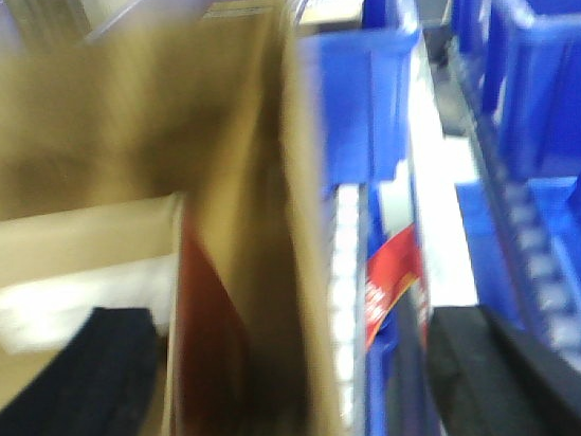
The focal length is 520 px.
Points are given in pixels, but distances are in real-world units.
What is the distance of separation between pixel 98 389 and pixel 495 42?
62.3 centimetres

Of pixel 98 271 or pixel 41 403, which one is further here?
pixel 98 271

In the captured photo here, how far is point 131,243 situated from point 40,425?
222 millimetres

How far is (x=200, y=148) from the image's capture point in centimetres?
42.3

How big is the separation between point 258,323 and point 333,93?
22.9 centimetres

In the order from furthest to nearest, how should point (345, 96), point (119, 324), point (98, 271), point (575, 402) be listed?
point (345, 96) → point (98, 271) → point (119, 324) → point (575, 402)

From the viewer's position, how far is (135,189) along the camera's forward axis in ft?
1.427

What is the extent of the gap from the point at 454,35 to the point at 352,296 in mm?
544

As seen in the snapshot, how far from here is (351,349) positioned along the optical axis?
0.447 meters

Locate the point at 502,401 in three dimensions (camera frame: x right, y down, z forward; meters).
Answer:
(0.034, 0.030, 0.088)

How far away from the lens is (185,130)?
16.12 inches

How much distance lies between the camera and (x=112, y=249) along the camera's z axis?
297 millimetres

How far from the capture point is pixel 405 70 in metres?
0.496

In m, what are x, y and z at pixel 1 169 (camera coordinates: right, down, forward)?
(-0.221, -0.037, 0.403)

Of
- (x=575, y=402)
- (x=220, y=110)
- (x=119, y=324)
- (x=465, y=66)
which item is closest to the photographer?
(x=575, y=402)

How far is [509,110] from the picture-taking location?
53.2 centimetres

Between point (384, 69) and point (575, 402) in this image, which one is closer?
point (575, 402)

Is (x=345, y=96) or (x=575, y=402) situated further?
(x=345, y=96)

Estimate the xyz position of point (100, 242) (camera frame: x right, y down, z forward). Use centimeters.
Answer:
(-10.6, 1.4, 29.3)

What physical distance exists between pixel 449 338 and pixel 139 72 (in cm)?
32.8

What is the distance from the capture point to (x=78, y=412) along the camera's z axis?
85mm

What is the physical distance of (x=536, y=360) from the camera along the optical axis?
91 mm

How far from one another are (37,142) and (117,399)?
13.95 inches
